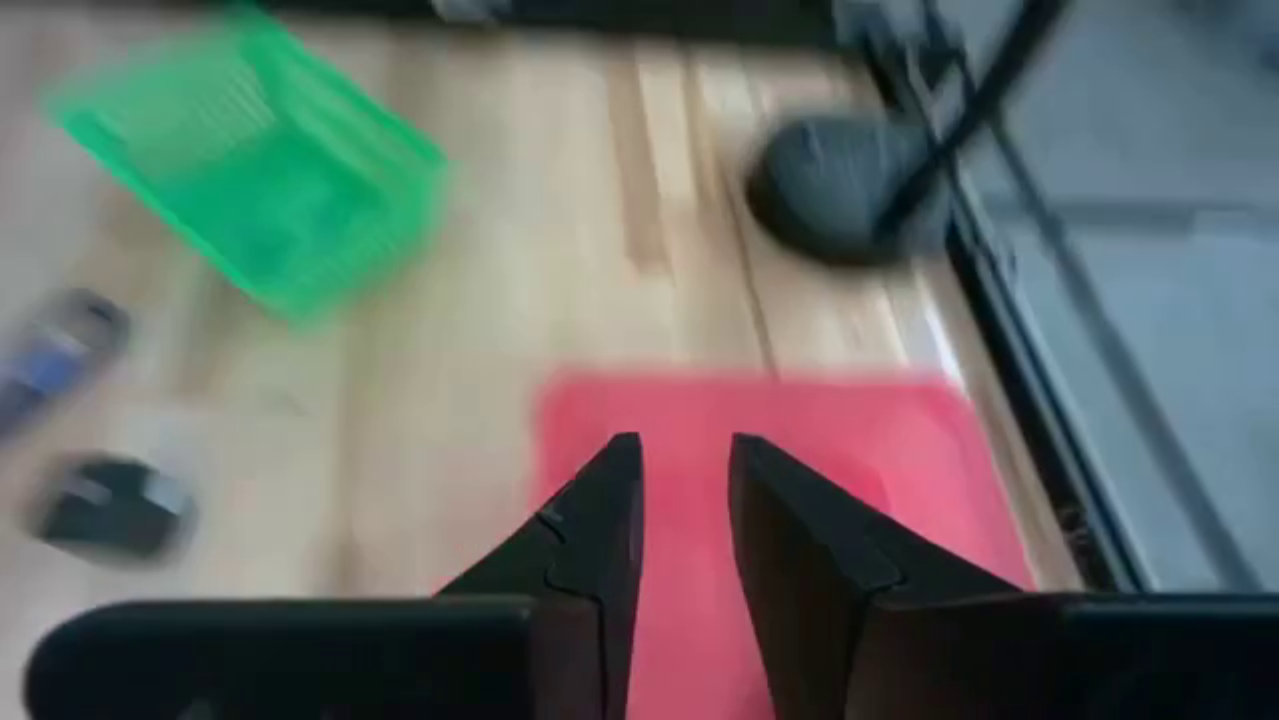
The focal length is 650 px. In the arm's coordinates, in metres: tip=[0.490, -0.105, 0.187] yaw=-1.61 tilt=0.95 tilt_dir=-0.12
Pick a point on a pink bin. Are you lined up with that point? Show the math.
Pink bin: pixel (690, 481)
Going straight down, the gripper lands at: (609, 656)
Gap right in the image ~ 0.037 m
Gap up in the image ~ 0.080 m
Image right, in the arm's axes = (cos(yaw), sin(yaw)) = (cos(-1.61), sin(-1.61)) = (-0.039, -0.999)
Image up, in the arm's axes = (-sin(yaw), cos(yaw)) = (0.999, -0.039)
Move = gap right * image right + gap up * image up = 0.037 * (-0.039, -0.999) + 0.080 * (0.999, -0.039) = (0.078, -0.040) m
New position = tip + move = (0.490, -0.105) + (0.078, -0.040) = (0.568, -0.145) m
Length of the move = sqrt(0.078**2 + (-0.040)**2) = 0.088 m
Lined up (within 0.02 m)? 0.088 >= 0.02, so no
